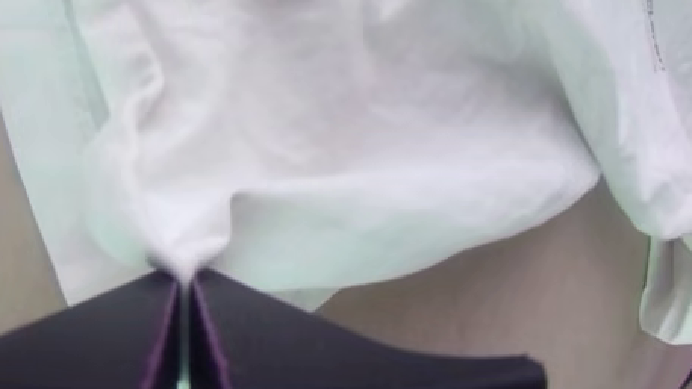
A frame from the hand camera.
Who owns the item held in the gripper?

Can't tell from the photo.

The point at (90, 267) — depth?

15.0 centimeters.

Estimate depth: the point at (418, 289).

22.1 centimeters.

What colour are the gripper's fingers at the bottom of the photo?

The gripper's fingers are black.

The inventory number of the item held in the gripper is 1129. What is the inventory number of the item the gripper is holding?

The inventory number of the held item is 1129.

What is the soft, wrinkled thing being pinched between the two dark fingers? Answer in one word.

Fabric

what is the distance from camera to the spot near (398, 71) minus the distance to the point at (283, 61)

2.7 centimeters.

